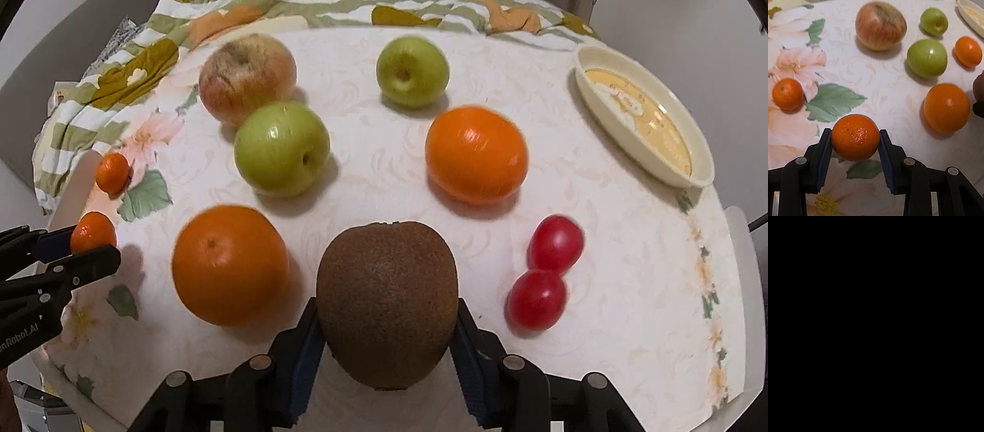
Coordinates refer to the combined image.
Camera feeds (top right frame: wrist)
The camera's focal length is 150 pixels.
I'm curious how wide the small mandarin @ column 855, row 137 is. In cm, please. Reply in plain English. Answer: Just about 3.6cm.
the small mandarin @ column 855, row 137 vs the floral desk @ column 857, row 72, which is further away
Reply in plain English. Answer: Farther: the floral desk
